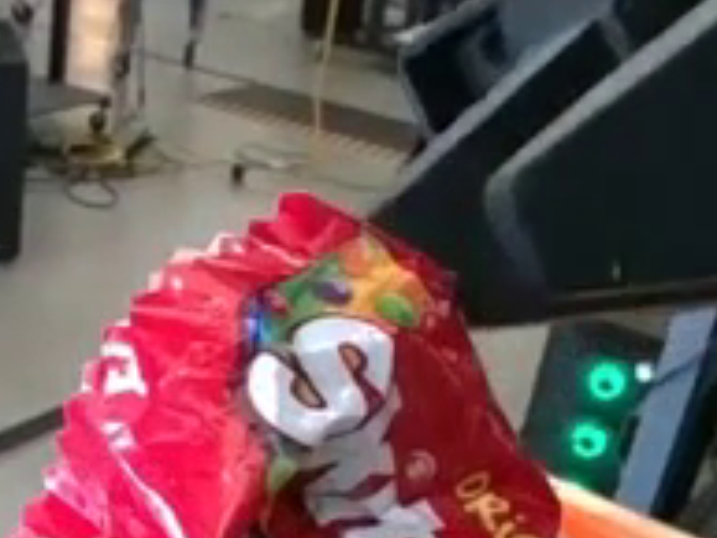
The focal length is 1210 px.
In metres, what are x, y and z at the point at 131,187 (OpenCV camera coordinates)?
(-0.796, -0.290, 4.232)

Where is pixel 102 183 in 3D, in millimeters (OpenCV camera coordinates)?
(-892, -303, 4182)

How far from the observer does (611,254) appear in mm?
112

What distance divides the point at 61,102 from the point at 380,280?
4489 mm

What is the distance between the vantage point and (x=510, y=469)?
0.118m

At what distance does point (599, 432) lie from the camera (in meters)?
2.254

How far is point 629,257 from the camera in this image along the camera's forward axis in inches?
4.41

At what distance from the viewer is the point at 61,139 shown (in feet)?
14.576

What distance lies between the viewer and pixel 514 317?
14.3 cm

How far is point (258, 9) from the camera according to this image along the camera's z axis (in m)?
6.131

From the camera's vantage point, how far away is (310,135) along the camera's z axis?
17.038 feet

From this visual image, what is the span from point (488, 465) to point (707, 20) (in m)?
0.043

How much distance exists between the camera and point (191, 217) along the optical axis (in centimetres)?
403.5

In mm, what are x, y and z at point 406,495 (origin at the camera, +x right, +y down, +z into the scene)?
(4, 20, 111)
